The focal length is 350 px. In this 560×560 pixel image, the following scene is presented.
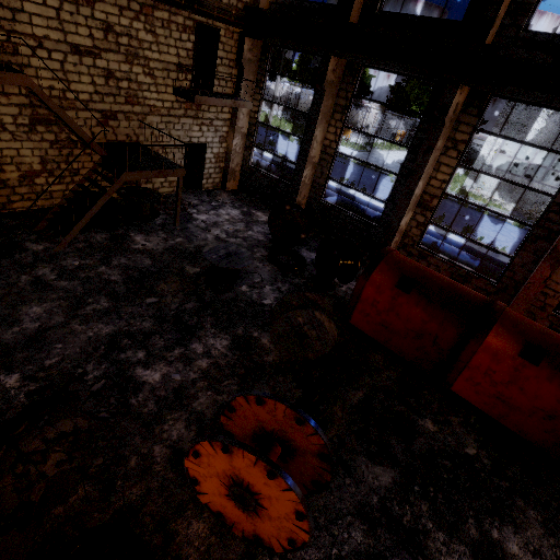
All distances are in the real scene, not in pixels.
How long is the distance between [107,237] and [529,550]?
41.6 ft

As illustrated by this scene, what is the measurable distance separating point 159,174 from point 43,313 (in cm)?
563

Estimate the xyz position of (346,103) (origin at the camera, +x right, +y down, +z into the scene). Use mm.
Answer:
(2461, -6656, 13308)

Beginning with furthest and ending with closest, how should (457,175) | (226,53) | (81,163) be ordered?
(457,175)
(226,53)
(81,163)

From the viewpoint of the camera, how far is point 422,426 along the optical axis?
7762 mm

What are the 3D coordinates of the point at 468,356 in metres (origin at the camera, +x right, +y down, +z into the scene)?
(4.36, 1.77, 8.27)

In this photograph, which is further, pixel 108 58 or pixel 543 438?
pixel 108 58

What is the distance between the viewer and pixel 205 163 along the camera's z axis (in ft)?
53.4

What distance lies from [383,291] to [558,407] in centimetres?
428

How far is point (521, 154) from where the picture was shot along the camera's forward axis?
4417 cm

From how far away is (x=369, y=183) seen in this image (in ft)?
91.3

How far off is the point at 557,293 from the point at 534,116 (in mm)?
24952

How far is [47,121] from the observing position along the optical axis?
10.8m

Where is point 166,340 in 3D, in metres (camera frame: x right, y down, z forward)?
(-2.65, 1.41, 8.04)

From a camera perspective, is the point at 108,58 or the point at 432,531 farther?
the point at 108,58

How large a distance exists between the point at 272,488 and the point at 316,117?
12654mm

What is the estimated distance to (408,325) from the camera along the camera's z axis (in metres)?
9.07

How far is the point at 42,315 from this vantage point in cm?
779

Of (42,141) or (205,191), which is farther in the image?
(205,191)

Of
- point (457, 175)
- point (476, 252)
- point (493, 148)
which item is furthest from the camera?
point (457, 175)

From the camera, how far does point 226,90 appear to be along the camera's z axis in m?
15.2

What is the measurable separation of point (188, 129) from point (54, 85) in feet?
17.2

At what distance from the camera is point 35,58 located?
32.2ft
